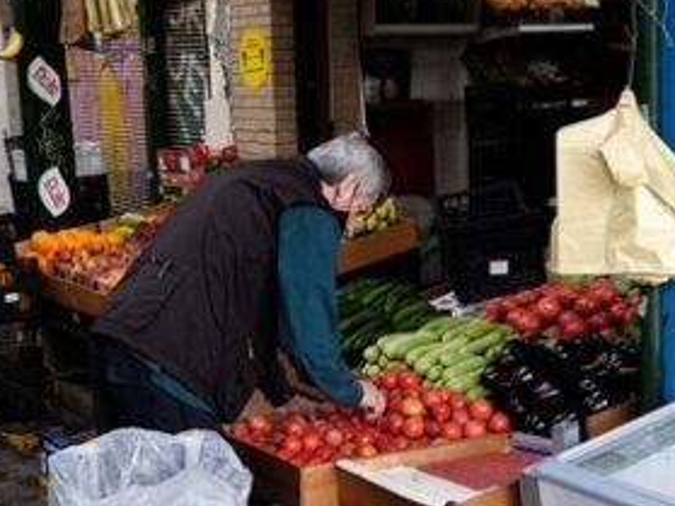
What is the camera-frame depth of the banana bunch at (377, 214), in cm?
723.2
